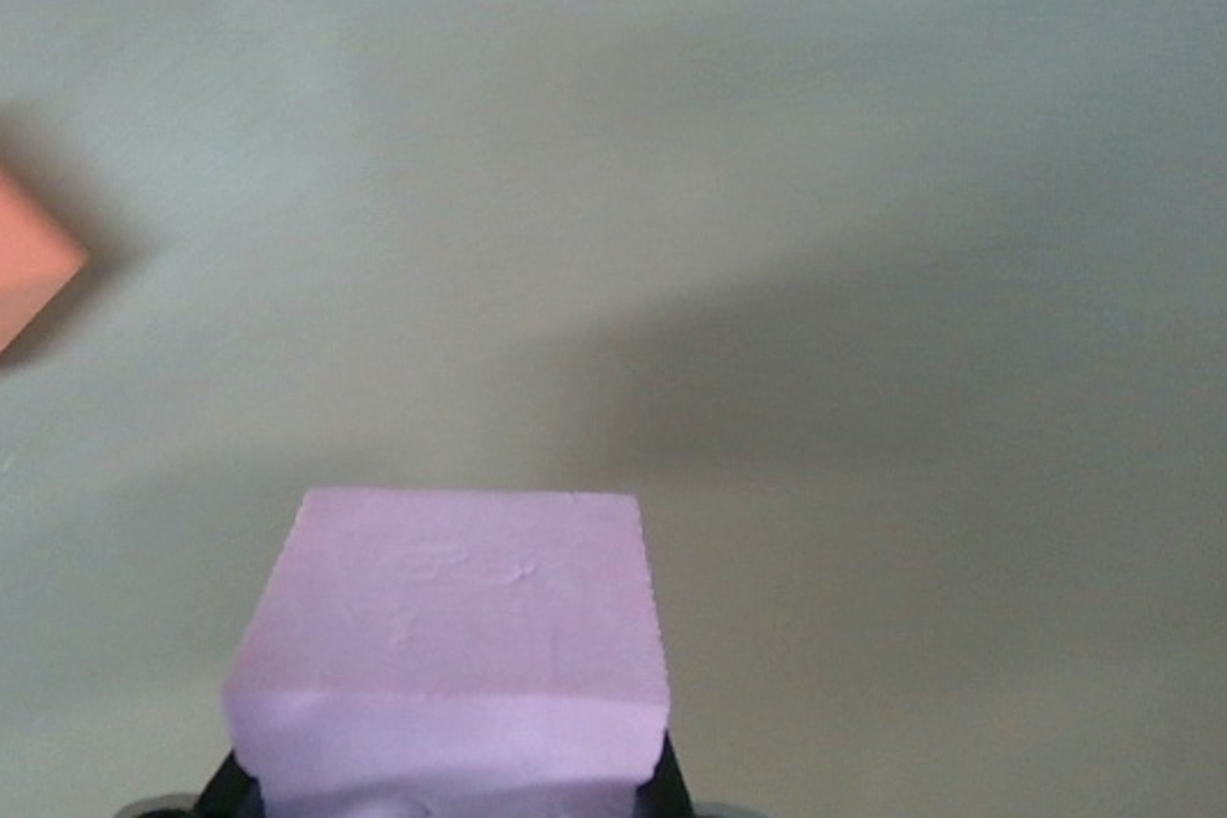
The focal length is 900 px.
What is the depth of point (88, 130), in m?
0.286
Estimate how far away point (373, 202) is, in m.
0.293
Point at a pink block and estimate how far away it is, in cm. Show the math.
Position in the image: (444, 698)
Edges: (231, 729), (661, 736)
Span in the image = sqrt((661 - 231)^2 + (736 - 729)^2) = 430 px
Actual span ≈ 6.1 cm
Depth = focal length * actual span / span in the image = 900 * 6.1 / 430 = 12.8 cm
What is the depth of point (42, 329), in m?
0.308
